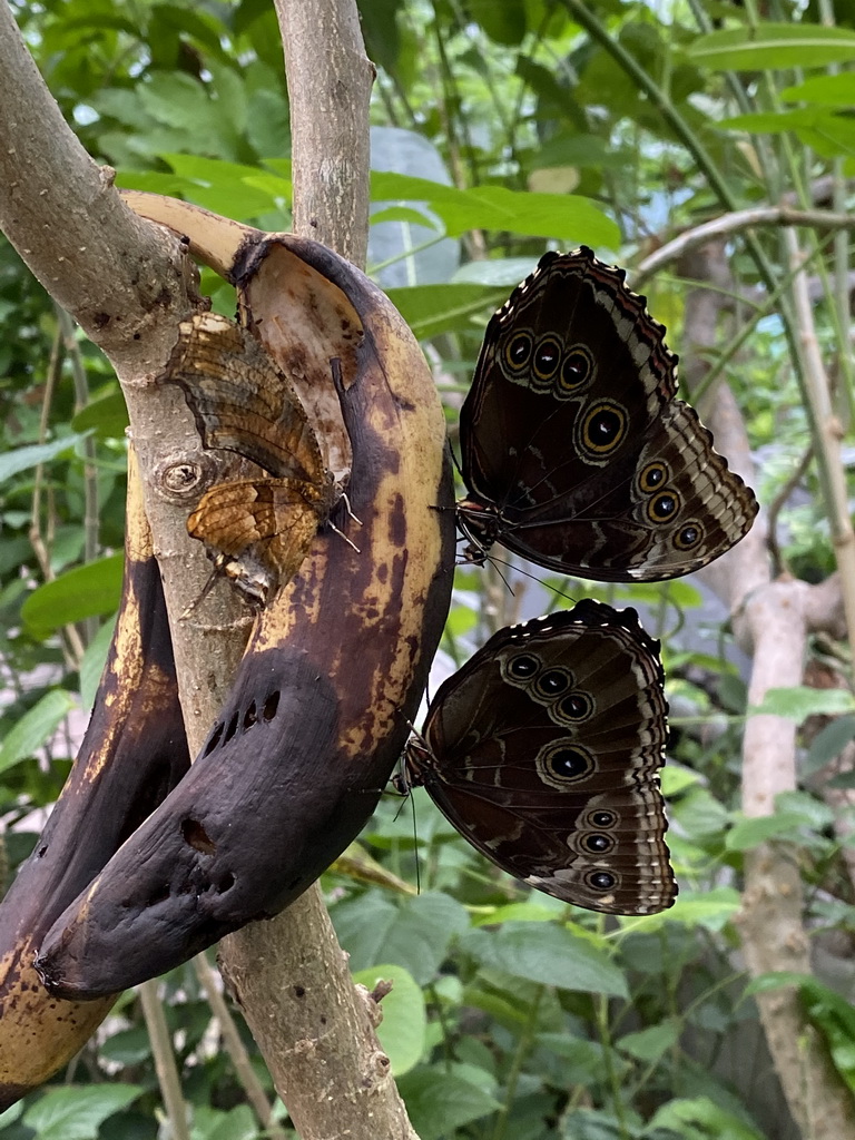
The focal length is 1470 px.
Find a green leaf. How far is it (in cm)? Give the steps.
Position in the image: (502, 209)
Endpoints: (372, 187), (618, 231)
Apparent size = sqrt((618 - 372)^2 + (231 - 187)^2) = 250 px
Actual size ≈ 9.1 cm
Depth = focal length * actual size / apparent size = 1470 * 9.1 / 250 = 53.5 cm
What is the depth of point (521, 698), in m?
0.375
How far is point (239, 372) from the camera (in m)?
0.327
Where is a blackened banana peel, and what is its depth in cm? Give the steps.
Position in the image: (301, 639)
Endpoints: (176, 964), (381, 292)
Apparent size = sqrt((381 - 176)^2 + (964 - 292)^2) = 703 px
Actual size ≈ 15.6 cm
Depth = focal length * actual size / apparent size = 1470 * 15.6 / 703 = 32.6 cm
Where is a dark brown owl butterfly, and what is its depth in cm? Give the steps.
Position in the image: (589, 438)
Endpoints: (521, 285), (656, 579)
Apparent size = sqrt((656 - 521)^2 + (579 - 285)^2) = 324 px
Actual size ≈ 8.2 cm
Depth = focal length * actual size / apparent size = 1470 * 8.2 / 324 = 37.2 cm
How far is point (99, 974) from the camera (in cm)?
32.0
